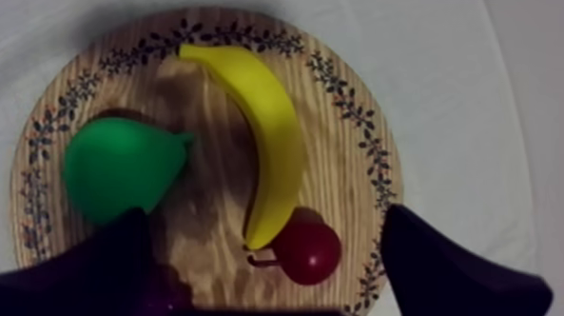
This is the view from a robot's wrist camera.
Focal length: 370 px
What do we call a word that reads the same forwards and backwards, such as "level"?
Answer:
A word that reads the same in both directions is called a palindrome.
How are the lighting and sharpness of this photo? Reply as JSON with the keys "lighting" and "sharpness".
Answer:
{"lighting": "dim", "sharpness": "slightly blurry"}
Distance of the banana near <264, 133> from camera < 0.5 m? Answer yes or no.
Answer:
yes
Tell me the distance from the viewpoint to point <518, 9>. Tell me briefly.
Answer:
I'd estimate 0.329 m.
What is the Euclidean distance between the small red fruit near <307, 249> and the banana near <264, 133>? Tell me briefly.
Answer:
0.083 m or so.
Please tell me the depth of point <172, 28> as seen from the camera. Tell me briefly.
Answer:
0.239 m from the camera.
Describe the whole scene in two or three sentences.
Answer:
Several pieces of what look like toy fruit, including a yellow banana, a green pear-shaped piece and a red round one with a stem, lie on a round wooden board decorated with a leafy border. The board rests on a pale surface. Dark gripper fingers reach in from the lower part of the view.
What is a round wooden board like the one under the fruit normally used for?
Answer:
It is normally used for serving or holding food.
